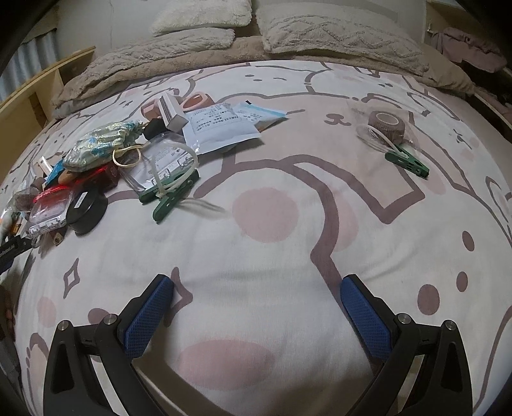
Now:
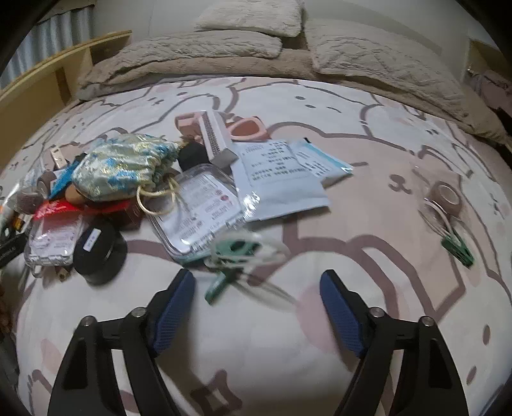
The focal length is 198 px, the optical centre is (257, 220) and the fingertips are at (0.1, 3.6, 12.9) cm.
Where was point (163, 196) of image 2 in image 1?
[130, 151]
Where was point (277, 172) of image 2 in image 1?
[215, 121]
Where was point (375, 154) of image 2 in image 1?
[315, 103]
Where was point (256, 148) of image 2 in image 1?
[200, 111]
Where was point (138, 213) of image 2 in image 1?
[115, 173]
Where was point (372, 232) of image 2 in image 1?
[304, 152]
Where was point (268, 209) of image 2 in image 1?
[207, 147]
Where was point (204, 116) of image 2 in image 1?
[161, 99]
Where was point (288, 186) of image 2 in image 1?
[223, 129]
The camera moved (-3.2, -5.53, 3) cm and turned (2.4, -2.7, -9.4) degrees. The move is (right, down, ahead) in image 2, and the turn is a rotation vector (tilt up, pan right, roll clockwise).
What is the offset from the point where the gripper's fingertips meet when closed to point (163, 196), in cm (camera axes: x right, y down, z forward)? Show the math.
In image 1: (130, 151)
Lens distortion: too large to triangulate
Depth ≈ 14.6 cm
Right of the camera ≈ -7.6 cm
Down from the camera ≈ -1.9 cm
Offset = (right, down, depth) − fingertips = (-7.6, -1.9, 14.6) − (0.1, 3.6, 12.9) = (-7.7, -5.5, 1.7) cm
Is that point where the fingertips would close? no
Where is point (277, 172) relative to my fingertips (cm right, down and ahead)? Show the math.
In image 1: (215, 121)
Lens distortion: too large to triangulate
Depth ≈ 14.7 cm
Right of the camera = (x − centre x) × depth / focal length = (277 − 257) × 14.7 / 198 = 1.5 cm
Down from the camera = (y − centre y) × depth / focal length = (172 − 220) × 14.7 / 198 = -3.6 cm
Offset = (right, down, depth) − fingertips = (1.5, -3.6, 14.7) − (0.1, 3.6, 12.9) = (1.4, -7.2, 1.8) cm
Is that point where the fingertips would close? no
